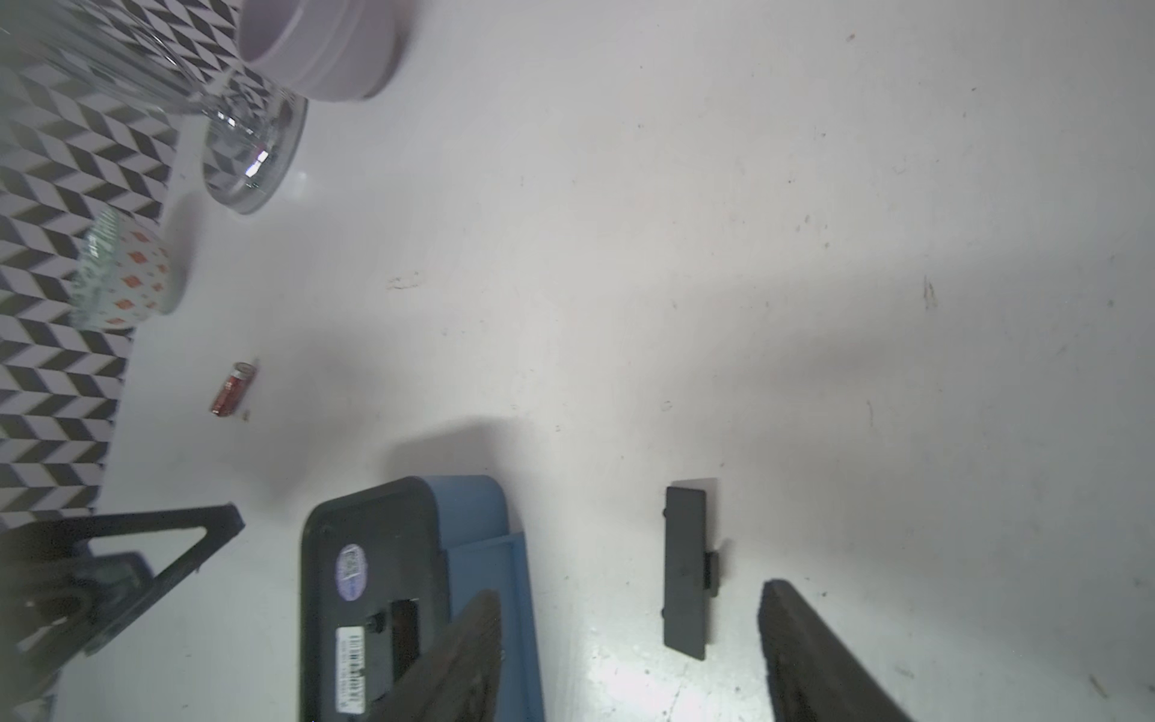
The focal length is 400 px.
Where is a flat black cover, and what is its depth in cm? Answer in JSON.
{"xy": [686, 573], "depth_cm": 14.8}
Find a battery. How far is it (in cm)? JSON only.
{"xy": [233, 388], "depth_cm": 31.5}
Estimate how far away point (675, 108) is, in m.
0.190
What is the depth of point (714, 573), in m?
0.145
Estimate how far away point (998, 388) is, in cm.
12.2
